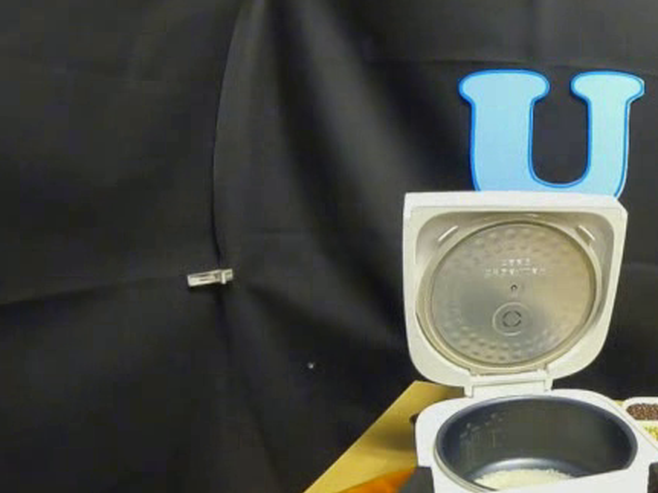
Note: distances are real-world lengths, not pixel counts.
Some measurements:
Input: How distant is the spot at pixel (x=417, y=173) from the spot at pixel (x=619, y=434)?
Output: approximately 64.2 cm
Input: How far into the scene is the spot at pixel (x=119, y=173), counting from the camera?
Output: approximately 82.9 cm
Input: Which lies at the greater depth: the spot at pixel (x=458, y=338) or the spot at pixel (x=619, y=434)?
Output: the spot at pixel (x=458, y=338)
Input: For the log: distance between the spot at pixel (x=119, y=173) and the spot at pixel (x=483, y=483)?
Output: approximately 79.0 cm
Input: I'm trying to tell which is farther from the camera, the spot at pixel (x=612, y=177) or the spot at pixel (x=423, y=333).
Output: the spot at pixel (x=612, y=177)
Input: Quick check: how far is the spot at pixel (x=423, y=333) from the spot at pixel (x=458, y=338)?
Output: approximately 4.2 cm
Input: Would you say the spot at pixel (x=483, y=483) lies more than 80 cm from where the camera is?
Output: no
